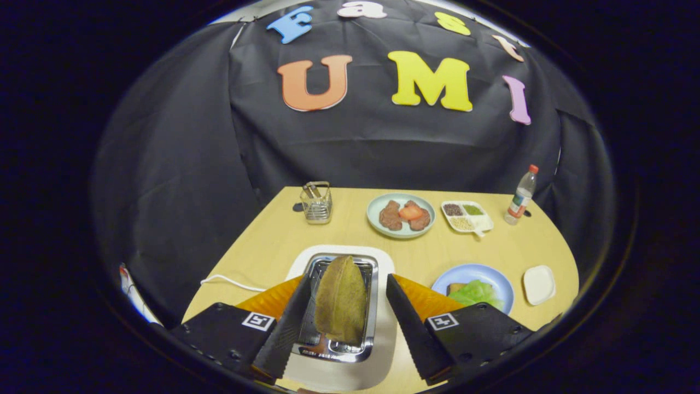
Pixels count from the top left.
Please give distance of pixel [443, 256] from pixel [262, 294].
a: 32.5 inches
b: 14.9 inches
b
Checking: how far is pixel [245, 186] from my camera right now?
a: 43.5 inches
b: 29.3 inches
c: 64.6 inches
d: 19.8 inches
b
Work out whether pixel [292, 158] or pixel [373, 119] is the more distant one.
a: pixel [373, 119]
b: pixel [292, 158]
b
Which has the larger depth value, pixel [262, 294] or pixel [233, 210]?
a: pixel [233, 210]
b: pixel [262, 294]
a
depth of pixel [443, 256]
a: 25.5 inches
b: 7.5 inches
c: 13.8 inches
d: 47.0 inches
c
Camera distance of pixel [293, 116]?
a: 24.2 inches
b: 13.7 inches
a
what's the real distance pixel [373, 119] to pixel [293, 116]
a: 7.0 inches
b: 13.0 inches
b
